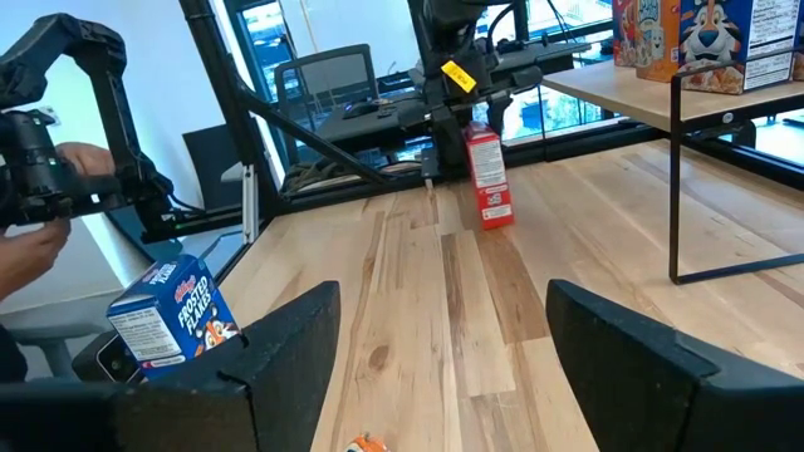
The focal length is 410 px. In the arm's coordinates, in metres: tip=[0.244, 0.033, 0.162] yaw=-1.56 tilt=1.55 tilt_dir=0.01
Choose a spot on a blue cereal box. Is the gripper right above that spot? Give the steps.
Blue cereal box: pixel (171, 319)
Going straight down, the gripper lands: below the image
Error right in the image: about -0.206 m
Error up in the image: about 0.157 m
Image right, in the arm's axes = (cos(yaw), sin(yaw)) = (cos(-1.56), sin(-1.56)) = (0.011, -1.000)
Image up, in the arm's axes = (-sin(yaw), cos(yaw)) = (1.000, 0.011)
Move = error right * image right + error up * image up = -0.206 * (0.011, -1.000) + 0.157 * (1.000, 0.011) = (0.155, 0.208) m
Target = tip + move = (0.244, 0.033) + (0.155, 0.208) = (0.399, 0.241) m
Length of the move = sqrt(0.155^2 + 0.208^2) = 0.259 m
Lined up (within 0.02 m)? 0.259 >= 0.02, so no
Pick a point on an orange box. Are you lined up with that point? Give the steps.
Orange box: pixel (666, 43)
Going straight down, the gripper lands: below the image
Error right in the image: about 0.260 m
Error up in the image: about 0.353 m
Image right, in the arm's axes = (cos(yaw), sin(yaw)) = (cos(-1.56), sin(-1.56)) = (0.011, -1.000)
Image up, in the arm's axes = (-sin(yaw), cos(yaw)) = (1.000, 0.011)
Move = error right * image right + error up * image up = 0.260 * (0.011, -1.000) + 0.353 * (1.000, 0.011) = (0.356, -0.256) m
Target = tip + move = (0.244, 0.033) + (0.356, -0.256) = (0.600, -0.223) m
Length of the move = sqrt(0.356^2 + (-0.256)^2) = 0.438 m
Lined up (within 0.02 m)? 0.438 >= 0.02, so no
